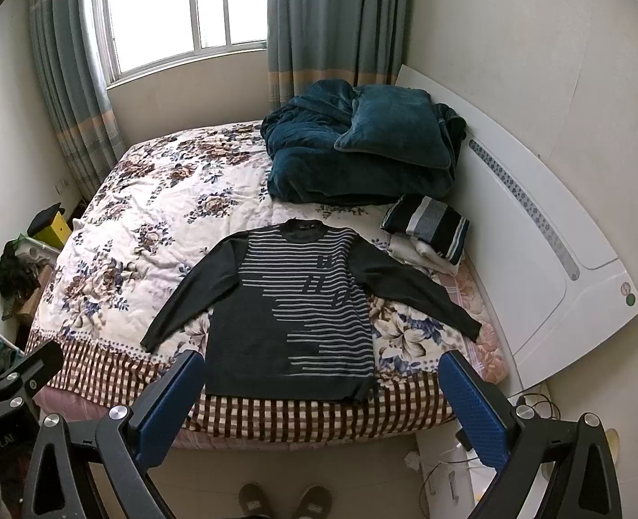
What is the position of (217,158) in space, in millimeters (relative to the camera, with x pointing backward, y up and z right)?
(-1385, 548, -545)

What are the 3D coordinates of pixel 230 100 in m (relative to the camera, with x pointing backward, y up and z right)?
(-1.780, 1.185, -0.647)

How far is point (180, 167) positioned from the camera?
1.351 meters

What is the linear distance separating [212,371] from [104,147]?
2203mm

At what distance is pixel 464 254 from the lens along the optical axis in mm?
1027

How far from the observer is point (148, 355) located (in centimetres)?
69.3

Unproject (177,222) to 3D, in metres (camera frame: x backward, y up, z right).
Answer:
(-1.062, 0.158, -0.584)

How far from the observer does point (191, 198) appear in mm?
1164

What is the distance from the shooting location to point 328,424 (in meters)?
0.620

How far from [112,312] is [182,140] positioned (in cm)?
126.8

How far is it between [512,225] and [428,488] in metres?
1.038

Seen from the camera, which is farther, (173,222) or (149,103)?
(149,103)

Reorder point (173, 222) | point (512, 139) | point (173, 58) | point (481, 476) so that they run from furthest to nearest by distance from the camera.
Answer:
point (173, 58), point (173, 222), point (512, 139), point (481, 476)

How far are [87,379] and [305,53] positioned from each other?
6.699 feet

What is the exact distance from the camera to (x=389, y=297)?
2.779 ft

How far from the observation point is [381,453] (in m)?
0.940

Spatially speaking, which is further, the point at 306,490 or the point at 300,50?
the point at 300,50

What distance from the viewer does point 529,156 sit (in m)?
0.677

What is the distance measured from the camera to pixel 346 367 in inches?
27.63

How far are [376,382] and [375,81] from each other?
1839 millimetres

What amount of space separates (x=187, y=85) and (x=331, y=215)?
5.237ft

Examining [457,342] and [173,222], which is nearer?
[457,342]

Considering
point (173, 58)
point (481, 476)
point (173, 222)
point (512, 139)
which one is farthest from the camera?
point (173, 58)
